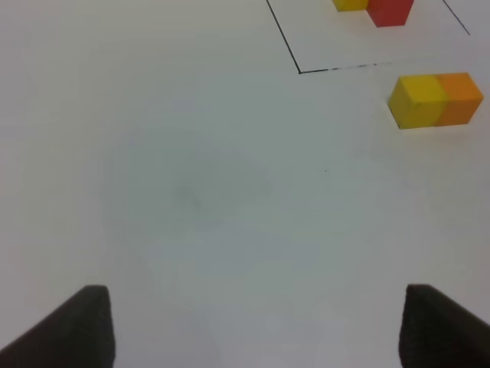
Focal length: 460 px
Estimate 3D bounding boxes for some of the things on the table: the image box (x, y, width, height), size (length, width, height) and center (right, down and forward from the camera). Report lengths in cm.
yellow block: [388, 75, 61, 54]; [4.2, 4.1, 3.6]; [17.6, -8.2, 48.2] cm

